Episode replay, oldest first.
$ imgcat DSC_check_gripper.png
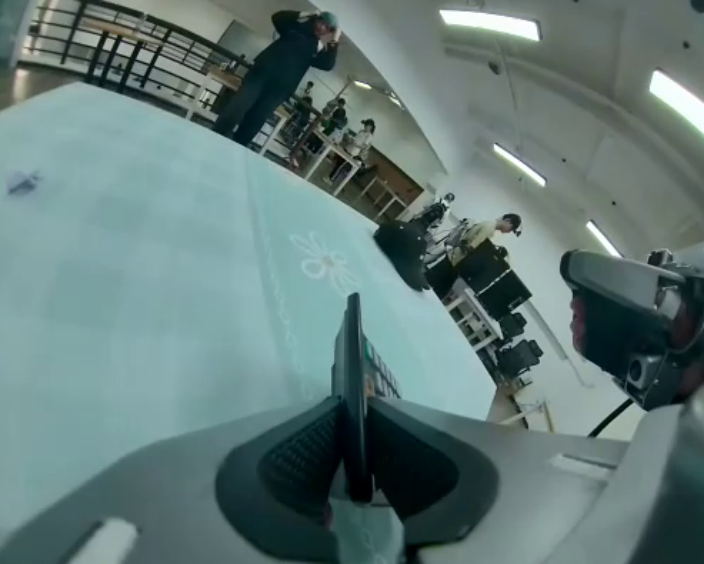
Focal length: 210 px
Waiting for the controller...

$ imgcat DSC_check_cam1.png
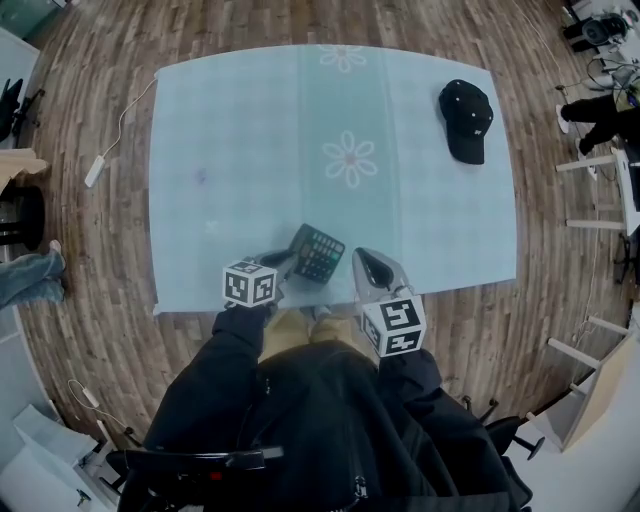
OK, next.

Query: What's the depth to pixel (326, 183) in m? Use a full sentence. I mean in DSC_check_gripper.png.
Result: The camera's distance to pixel (326, 183) comes out to 4.16 meters.
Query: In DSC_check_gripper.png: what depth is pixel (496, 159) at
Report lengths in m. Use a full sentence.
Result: The photo places pixel (496, 159) at a depth of 4.34 meters.
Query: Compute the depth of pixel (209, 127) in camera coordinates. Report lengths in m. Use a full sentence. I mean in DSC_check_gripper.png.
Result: Pixel (209, 127) has a depth from the camera of 2.16 meters.
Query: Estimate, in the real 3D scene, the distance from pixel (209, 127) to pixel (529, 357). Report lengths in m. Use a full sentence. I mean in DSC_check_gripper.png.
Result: The 3D distance between pixel (209, 127) and pixel (529, 357) comes to 6.00 meters.
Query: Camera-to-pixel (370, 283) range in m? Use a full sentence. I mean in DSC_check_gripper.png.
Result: The distance between the lens and pixel (370, 283) is 0.47 meters.
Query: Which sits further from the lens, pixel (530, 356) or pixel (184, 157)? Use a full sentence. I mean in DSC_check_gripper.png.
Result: Looking at pixel (184, 157) and pixel (530, 356), the one further back is pixel (530, 356).
